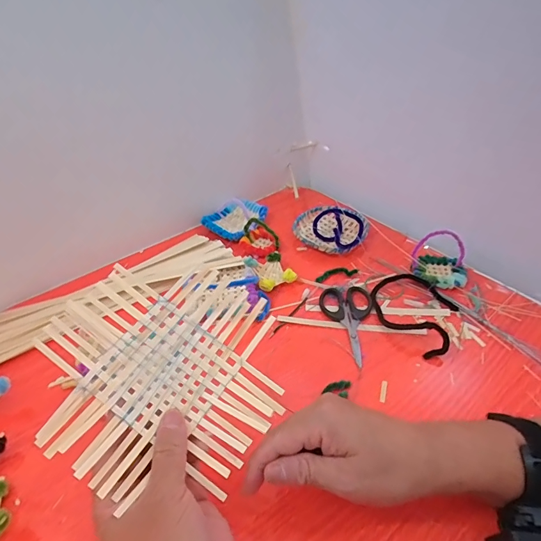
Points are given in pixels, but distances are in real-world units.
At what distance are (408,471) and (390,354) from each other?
18.7 centimetres

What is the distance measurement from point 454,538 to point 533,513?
0.202ft

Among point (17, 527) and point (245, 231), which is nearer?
point (17, 527)

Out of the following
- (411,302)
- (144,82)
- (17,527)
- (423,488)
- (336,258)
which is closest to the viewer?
(423,488)

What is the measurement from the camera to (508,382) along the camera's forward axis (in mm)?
399

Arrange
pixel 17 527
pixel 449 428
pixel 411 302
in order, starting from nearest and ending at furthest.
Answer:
pixel 449 428
pixel 17 527
pixel 411 302

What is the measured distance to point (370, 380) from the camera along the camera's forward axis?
0.41 meters

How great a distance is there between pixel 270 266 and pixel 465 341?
257 mm

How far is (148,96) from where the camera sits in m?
0.64

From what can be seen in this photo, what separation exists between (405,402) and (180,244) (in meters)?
0.38

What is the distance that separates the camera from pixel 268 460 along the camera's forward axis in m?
0.28

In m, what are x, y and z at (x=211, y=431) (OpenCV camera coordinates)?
(-0.042, 0.116, 0.282)

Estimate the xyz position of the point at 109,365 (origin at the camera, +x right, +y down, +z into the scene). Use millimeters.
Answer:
(-118, 69, 288)

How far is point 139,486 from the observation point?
0.25 m

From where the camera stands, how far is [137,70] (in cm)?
61.0

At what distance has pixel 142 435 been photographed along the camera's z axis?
10.68 inches

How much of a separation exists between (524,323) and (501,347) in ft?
0.19

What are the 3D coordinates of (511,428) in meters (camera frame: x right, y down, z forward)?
(0.177, 0.116, 0.288)

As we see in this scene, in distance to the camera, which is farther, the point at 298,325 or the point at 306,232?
the point at 306,232

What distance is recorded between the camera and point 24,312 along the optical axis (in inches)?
19.65

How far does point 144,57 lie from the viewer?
591mm

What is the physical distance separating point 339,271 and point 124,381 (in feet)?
1.08

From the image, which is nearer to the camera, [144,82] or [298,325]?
[298,325]
